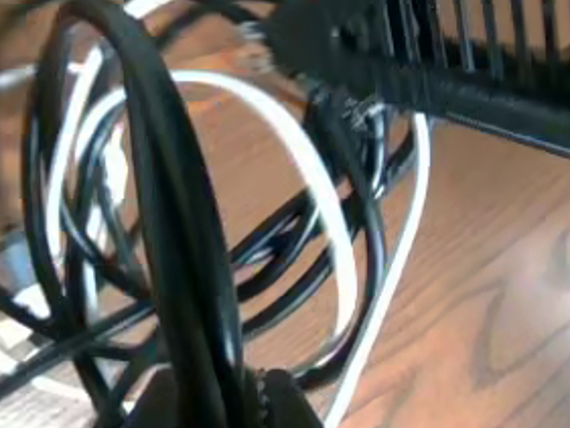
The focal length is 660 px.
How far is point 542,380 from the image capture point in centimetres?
43.7

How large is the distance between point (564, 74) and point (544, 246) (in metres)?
0.353

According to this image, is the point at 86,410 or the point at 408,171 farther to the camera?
the point at 408,171

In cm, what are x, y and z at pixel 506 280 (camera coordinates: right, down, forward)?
(13.5, 4.1, 42.4)

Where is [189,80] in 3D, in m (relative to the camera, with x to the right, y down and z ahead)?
(-0.046, -0.063, 0.307)

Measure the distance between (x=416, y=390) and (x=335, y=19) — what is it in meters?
0.292

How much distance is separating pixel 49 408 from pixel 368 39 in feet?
0.701

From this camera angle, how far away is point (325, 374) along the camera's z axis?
13.48 inches

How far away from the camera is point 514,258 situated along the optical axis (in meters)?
0.429

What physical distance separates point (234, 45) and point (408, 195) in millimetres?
133

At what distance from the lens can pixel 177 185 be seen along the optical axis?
0.085 m

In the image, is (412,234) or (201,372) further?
(412,234)

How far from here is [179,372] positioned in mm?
83

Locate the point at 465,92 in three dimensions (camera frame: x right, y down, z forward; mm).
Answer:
(33, -23, 125)

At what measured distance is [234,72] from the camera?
1.066 feet

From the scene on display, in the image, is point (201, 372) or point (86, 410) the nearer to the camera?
point (201, 372)

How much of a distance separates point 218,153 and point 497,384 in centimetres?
22.8

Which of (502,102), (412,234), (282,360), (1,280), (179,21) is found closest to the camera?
(502,102)

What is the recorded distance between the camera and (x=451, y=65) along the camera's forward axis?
12.7 cm

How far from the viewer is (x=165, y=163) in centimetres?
8.5

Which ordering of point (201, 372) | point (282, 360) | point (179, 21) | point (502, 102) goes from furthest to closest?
1. point (282, 360)
2. point (179, 21)
3. point (502, 102)
4. point (201, 372)

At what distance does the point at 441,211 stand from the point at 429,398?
106mm

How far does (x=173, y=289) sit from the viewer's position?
0.084 m
